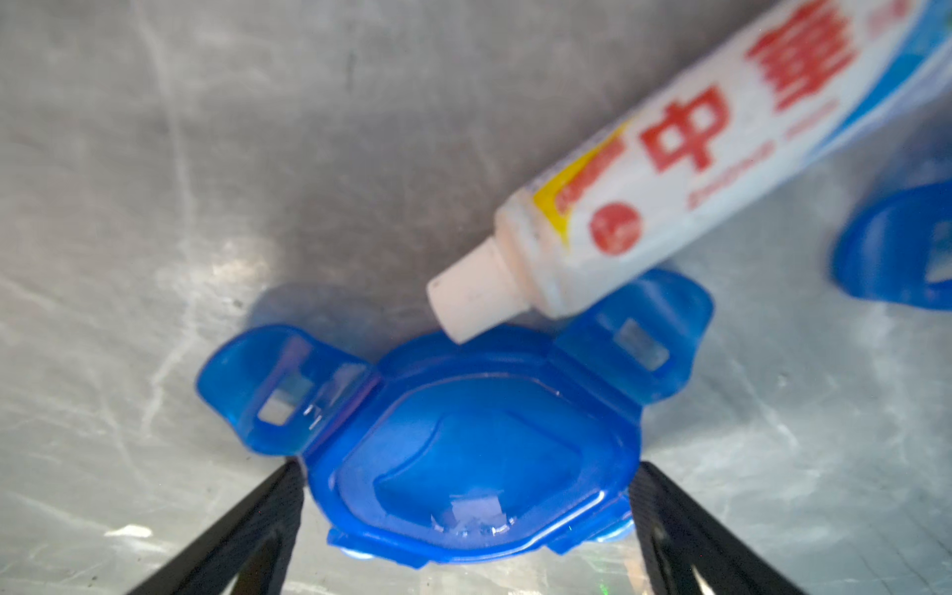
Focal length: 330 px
Estimate the camera's range to the blue lid located at <467, 451>. Report lengths in inches. Answer in a sentence.
Answer:
I'd say 3.2 in.
Given the wrist camera frame, should the end effector be moved up or down to point directly at the blue lid located at <467, 451>? Tell me briefly.
Answer:
Up, toward the blue lid located at <467, 451>.
